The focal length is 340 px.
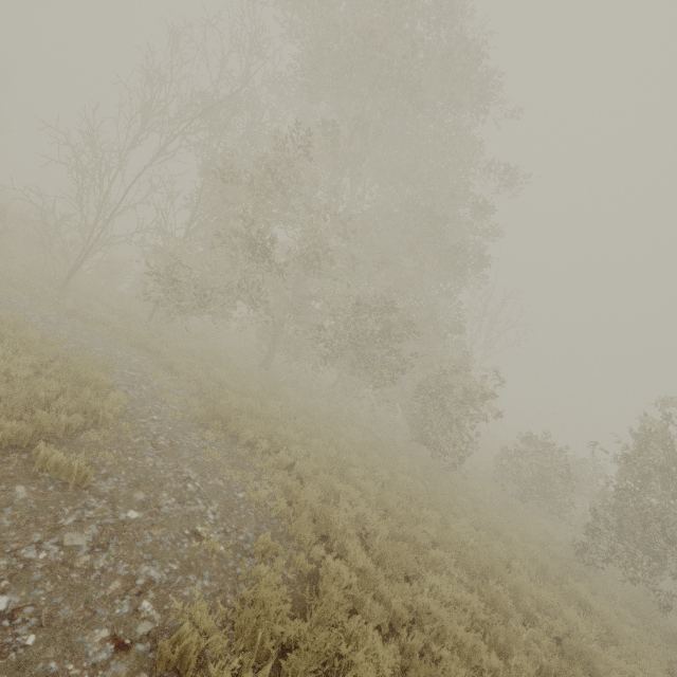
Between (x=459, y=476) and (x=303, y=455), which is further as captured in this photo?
(x=459, y=476)

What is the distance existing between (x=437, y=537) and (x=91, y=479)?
725cm

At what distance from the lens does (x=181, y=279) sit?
11602 mm

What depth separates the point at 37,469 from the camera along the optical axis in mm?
5090

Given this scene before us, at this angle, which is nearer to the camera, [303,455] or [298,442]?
[303,455]

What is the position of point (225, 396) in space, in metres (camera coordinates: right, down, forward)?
(-3.65, 1.87, 10.96)

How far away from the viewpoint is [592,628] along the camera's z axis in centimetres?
790

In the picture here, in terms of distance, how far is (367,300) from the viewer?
1548cm

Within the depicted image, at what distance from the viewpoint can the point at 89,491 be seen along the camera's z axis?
203 inches

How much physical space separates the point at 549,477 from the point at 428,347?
8.69m

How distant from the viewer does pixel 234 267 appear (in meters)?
11.0

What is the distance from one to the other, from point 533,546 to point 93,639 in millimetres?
12026

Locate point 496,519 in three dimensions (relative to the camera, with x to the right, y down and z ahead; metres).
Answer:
(5.49, 6.30, 11.75)

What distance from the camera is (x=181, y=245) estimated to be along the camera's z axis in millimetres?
11961

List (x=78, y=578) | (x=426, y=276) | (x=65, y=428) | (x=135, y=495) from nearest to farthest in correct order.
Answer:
(x=78, y=578)
(x=135, y=495)
(x=65, y=428)
(x=426, y=276)

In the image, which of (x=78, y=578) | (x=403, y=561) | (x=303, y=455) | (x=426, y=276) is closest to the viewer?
(x=78, y=578)

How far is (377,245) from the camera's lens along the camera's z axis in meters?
18.5

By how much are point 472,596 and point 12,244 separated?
2251 centimetres

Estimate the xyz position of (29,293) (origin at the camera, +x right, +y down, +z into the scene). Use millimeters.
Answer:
(-10790, -1568, 11805)

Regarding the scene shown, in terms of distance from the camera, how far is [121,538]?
466cm

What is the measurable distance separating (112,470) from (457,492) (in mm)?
11920

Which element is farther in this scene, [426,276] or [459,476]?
[426,276]

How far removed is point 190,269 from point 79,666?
10733 millimetres
